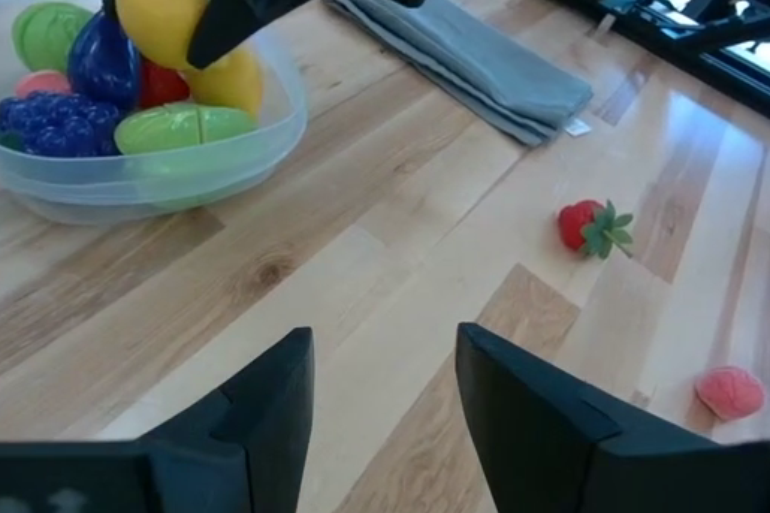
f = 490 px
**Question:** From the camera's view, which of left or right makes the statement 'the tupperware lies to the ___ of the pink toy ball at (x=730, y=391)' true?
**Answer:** left

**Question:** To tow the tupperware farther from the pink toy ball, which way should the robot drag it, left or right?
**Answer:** left

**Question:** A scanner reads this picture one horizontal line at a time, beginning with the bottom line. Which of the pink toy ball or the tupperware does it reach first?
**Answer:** the pink toy ball

